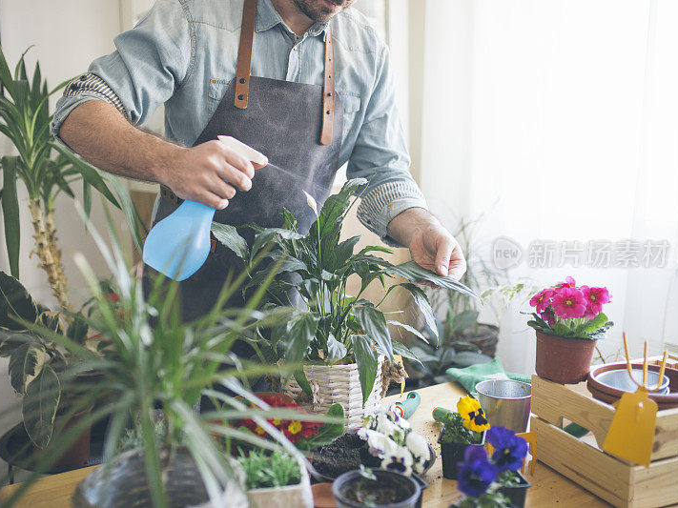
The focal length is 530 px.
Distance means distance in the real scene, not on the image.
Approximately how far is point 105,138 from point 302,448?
0.72m

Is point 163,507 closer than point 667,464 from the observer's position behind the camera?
Yes

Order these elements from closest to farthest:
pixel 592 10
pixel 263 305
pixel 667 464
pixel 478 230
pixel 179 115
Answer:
pixel 667 464, pixel 263 305, pixel 179 115, pixel 592 10, pixel 478 230

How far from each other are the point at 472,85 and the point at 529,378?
1462 millimetres

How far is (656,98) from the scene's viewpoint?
1.65 meters

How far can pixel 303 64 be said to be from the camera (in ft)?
4.61

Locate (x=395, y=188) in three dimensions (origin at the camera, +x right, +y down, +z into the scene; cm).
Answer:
(15, -18, 142)

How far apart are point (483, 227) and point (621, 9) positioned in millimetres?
921

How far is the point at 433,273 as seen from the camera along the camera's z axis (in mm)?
1039

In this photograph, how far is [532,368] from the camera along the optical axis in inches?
83.1

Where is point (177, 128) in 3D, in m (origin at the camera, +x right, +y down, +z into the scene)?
(-0.43, -0.33, 1.39)

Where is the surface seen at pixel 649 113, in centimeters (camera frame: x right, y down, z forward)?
(96, -43, 166)

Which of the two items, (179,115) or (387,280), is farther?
(387,280)

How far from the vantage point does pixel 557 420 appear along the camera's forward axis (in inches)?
36.9

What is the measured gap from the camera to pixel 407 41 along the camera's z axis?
2744 millimetres

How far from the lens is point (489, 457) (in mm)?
746

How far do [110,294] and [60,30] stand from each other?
1572 millimetres

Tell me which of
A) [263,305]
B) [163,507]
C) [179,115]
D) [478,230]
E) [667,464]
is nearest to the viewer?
[163,507]

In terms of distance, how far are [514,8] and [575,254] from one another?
996mm

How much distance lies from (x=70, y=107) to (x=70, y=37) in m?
1.48

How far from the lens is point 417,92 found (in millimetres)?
2771

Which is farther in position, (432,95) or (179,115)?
(432,95)

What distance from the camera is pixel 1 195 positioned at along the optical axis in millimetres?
1785
